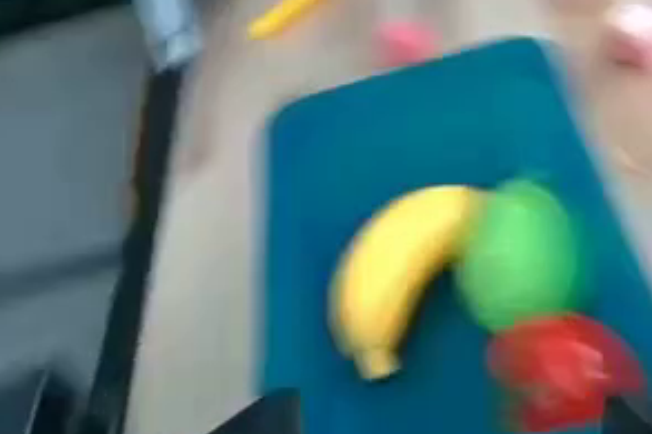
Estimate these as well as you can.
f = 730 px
grip width for the yellow banana near (403, 245) = 35 mm
the yellow banana near (403, 245) len = 77 mm
